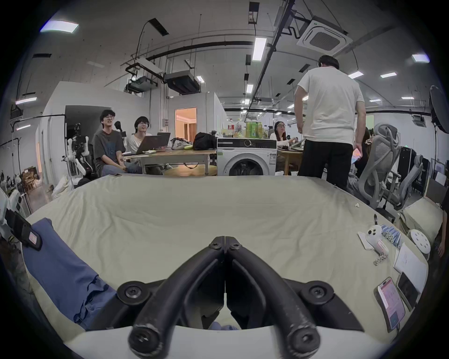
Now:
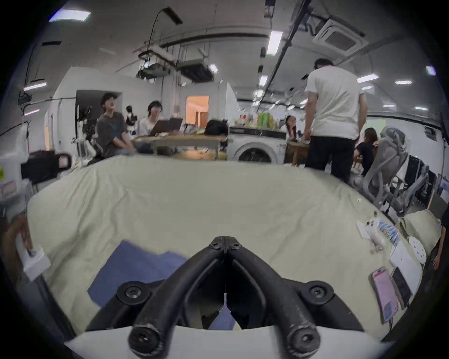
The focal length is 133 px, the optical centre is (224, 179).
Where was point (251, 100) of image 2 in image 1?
[239, 109]
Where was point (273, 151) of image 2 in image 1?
[264, 161]
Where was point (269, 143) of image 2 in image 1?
[259, 153]
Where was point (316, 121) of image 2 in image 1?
[310, 126]
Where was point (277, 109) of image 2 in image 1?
[265, 116]
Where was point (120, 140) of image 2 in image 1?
[110, 157]
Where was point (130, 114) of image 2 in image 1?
[119, 130]
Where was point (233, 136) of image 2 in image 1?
[222, 149]
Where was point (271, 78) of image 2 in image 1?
[257, 85]
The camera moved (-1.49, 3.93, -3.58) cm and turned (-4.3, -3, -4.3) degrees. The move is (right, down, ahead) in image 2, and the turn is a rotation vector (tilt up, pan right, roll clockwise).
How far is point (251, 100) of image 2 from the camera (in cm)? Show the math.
Match in image 1: (239, 109)
Lens distortion: too large to triangulate
Depth ≈ 674.8 cm
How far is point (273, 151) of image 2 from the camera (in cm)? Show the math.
Match in image 1: (264, 161)
Lens distortion: small
With the camera's turn undone = (264, 161) rotated by (4.3, 3, 4.3) degrees = (274, 154)
Parallax in y = 154 - 151 = 3 px, too small to triangulate
Depth ≈ 124.1 cm
